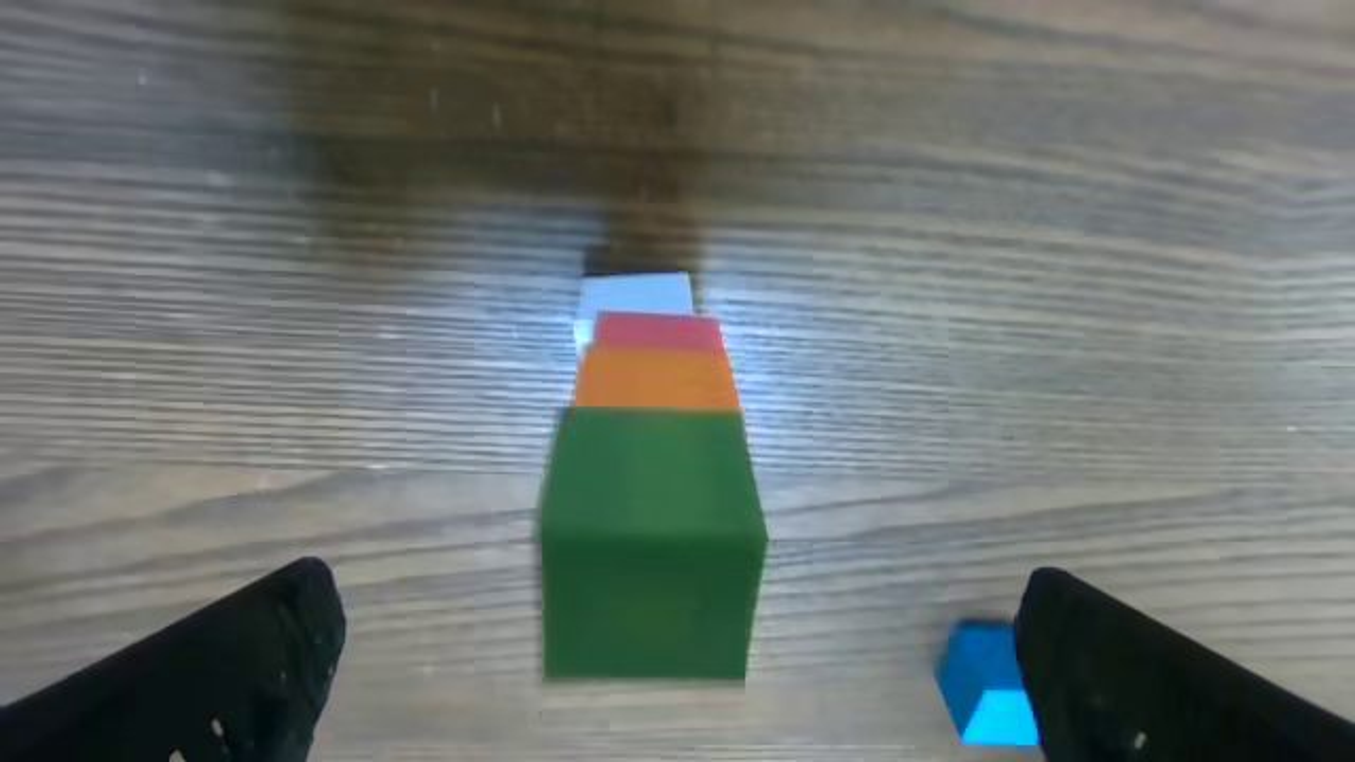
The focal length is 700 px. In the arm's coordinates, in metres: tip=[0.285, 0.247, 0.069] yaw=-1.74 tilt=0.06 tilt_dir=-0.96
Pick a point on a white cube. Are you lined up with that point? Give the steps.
White cube: at (631, 295)
Going straight down, the gripper lands at: (676, 600)
Offset right in the image ~ -0.008 m
Offset up in the image ~ 0.018 m
Image right, in the arm's axes = (cos(yaw), sin(yaw)) = (cos(-1.74), sin(-1.74)) = (-0.168, -0.986)
Image up, in the arm's axes = (-sin(yaw), cos(yaw)) = (0.986, -0.168)
Move = offset right * image right + offset up * image up = -0.008 * (-0.168, -0.986) + 0.018 * (0.986, -0.168) = (0.019, 0.005) m
Goal = tip + move = (0.285, 0.247) + (0.019, 0.005) = (0.304, 0.252) m
Length of the move = sqrt(0.019**2 + 0.005**2) = 0.01965 m
Lined up (within 0.02 m)? 0.01965 < 0.02, so yes
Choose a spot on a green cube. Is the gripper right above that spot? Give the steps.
Green cube: at (651, 540)
Going straight down, the gripper lands at: (676, 600)
Offset right in the image ~ -0.004 m
Offset up in the image ~ 0.021 m
Image right, in the arm's axes = (cos(yaw), sin(yaw)) = (cos(-1.74), sin(-1.74)) = (-0.168, -0.986)
Image up, in the arm's axes = (-sin(yaw), cos(yaw)) = (0.986, -0.168)
Move = offset right * image right + offset up * image up = -0.004 * (-0.168, -0.986) + 0.021 * (0.986, -0.168) = (0.021, 0.000) m
Goal = tip + move = (0.285, 0.247) + (0.021, 0.000) = (0.306, 0.247) m
Length of the move = sqrt(0.021**2 + 0.000**2) = 0.021 m
Lined up (within 0.02 m)? 0.021 >= 0.02, so no
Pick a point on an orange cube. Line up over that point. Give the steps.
Orange cube: at (657, 379)
Going straight down, the gripper lands at: (676, 600)
Offset right in the image ~ -0.002 m
Offset up in the image ~ 0.025 m
Image right, in the arm's axes = (cos(yaw), sin(yaw)) = (cos(-1.74), sin(-1.74)) = (-0.168, -0.986)
Image up, in the arm's axes = (-sin(yaw), cos(yaw)) = (0.986, -0.168)
Move = offset right * image right + offset up * image up = -0.002 * (-0.168, -0.986) + 0.025 * (0.986, -0.168) = (0.025, -0.002) m
Goal = tip + move = (0.285, 0.247) + (0.025, -0.002) = (0.310, 0.245) m
Length of the move = sqrt(0.025**2 + (-0.002)**2) = 0.025 m
Lined up to begin with (within 0.02 m)? 0.025 >= 0.02, so no
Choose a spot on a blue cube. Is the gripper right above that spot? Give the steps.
Blue cube: at (979, 682)
Going straight down, the gripper lands at: (676, 600)
Offset right in the image ~ 0.099 m
Offset up in the image ~ -0.104 m
Image right, in the arm's axes = (cos(yaw), sin(yaw)) = (cos(-1.74), sin(-1.74)) = (-0.168, -0.986)
Image up, in the arm's axes = (-sin(yaw), cos(yaw)) = (0.986, -0.168)
Move = offset right * image right + offset up * image up = 0.099 * (-0.168, -0.986) + (-0.104) * (0.986, -0.168) = (-0.119, -0.080) m
Goal = tip + move = (0.285, 0.247) + (-0.119, -0.080) = (0.166, 0.167) m
Length of the move = sqrt((-0.119)**2 + (-0.080)**2) = 0.143 m
Lined up (within 0.02 m)? 0.143 >= 0.02, so no
